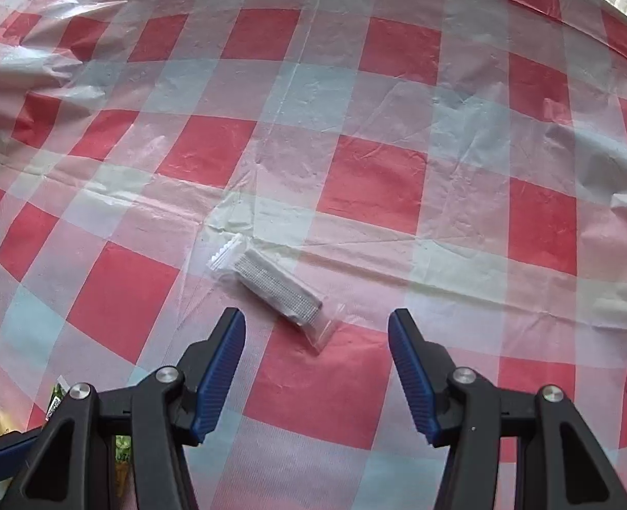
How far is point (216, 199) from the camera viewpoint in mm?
173

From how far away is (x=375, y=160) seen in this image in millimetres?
177

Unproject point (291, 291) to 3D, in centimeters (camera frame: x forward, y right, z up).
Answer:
(13.8, -1.0, -1.6)

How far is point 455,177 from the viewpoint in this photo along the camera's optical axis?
170mm

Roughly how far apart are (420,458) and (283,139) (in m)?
0.19

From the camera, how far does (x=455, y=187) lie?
16.8 cm

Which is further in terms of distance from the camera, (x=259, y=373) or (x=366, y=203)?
(x=366, y=203)

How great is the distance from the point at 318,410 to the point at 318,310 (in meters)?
0.04

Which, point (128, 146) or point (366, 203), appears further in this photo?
point (128, 146)

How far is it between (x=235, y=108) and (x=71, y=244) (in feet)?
0.47

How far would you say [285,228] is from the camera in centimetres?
16.4

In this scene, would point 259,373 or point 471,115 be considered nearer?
point 259,373

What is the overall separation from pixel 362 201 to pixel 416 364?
105mm

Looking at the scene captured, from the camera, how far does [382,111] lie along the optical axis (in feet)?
0.60

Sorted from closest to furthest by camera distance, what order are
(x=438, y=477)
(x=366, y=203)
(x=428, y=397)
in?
1. (x=428, y=397)
2. (x=438, y=477)
3. (x=366, y=203)

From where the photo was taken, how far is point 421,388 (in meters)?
0.08

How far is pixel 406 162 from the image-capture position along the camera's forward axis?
0.17 metres

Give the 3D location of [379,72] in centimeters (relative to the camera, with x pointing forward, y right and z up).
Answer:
(18.8, 4.5, 12.4)

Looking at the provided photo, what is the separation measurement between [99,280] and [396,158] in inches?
7.31

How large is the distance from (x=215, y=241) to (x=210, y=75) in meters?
0.14

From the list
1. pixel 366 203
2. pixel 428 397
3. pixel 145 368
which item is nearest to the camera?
pixel 428 397

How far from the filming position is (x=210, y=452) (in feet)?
0.36

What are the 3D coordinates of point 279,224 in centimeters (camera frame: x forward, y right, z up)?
(16.5, -1.8, 1.6)
